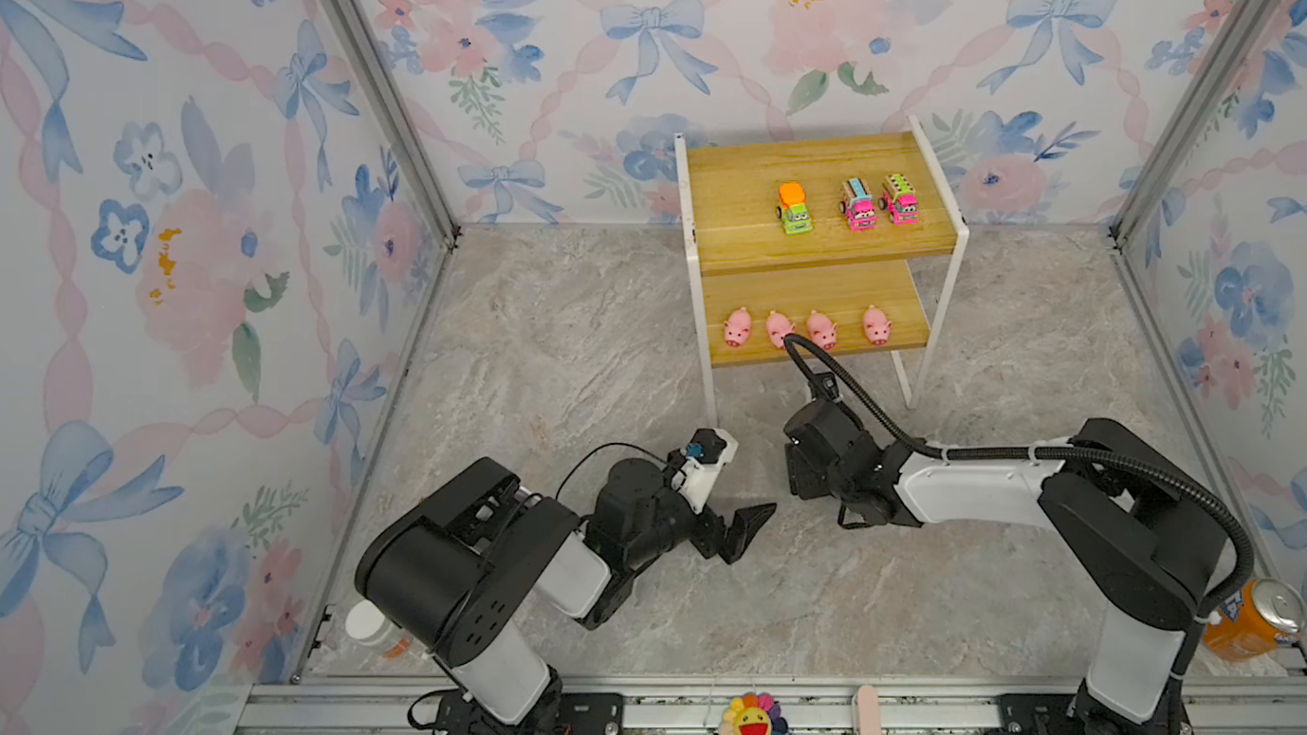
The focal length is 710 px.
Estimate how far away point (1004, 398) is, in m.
1.021
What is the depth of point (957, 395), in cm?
102.2
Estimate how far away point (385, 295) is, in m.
1.081
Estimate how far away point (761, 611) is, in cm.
84.1
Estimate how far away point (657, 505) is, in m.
0.735
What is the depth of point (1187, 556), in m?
0.484
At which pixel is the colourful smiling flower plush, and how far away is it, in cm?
(754, 726), 75.6 cm
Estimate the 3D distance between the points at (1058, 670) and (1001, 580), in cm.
10.7
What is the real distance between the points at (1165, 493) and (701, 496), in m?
0.462
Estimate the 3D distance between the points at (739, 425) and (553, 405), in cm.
26.8
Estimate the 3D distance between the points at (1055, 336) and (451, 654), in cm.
93.7
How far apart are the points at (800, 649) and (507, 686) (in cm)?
34.8
